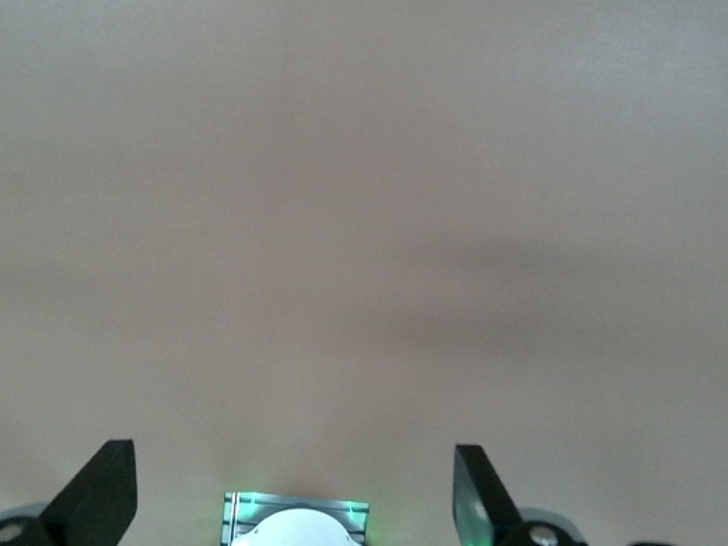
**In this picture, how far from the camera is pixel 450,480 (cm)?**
Roughly 74.3 cm.

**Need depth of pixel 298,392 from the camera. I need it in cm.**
About 67.7 cm.

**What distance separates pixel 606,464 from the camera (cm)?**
Depth: 75.4 cm.

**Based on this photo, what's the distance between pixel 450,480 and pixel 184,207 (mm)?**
About 497 mm apart.

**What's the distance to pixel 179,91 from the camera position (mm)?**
Pixel 179,91 sits about 547 mm away.

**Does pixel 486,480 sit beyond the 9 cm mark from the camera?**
yes

